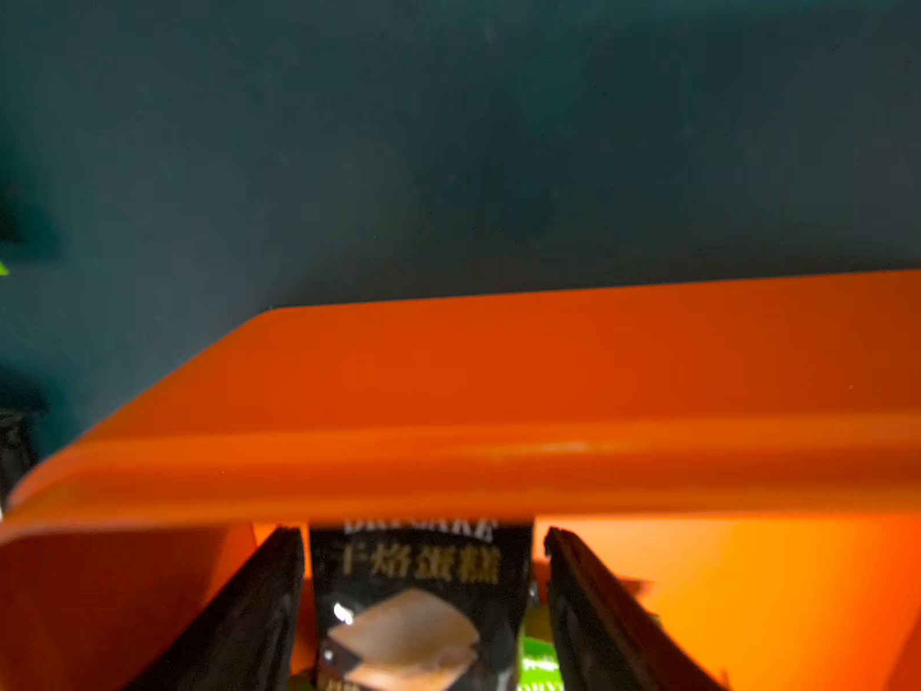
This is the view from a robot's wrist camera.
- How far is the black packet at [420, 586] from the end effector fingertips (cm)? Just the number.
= 3.2
